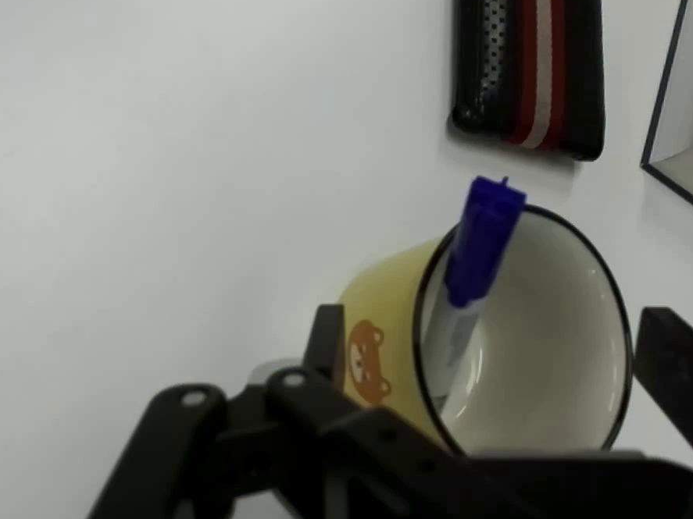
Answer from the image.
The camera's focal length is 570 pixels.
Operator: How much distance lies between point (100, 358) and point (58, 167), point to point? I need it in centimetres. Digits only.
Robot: 7.3
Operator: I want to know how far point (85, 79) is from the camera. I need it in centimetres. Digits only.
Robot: 23.1
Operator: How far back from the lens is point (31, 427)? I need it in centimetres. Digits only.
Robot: 20.9
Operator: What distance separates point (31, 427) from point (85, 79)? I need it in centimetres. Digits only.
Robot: 13.1
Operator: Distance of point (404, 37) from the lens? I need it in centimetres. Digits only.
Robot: 28.9
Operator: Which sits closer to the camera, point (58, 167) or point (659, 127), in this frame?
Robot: point (58, 167)
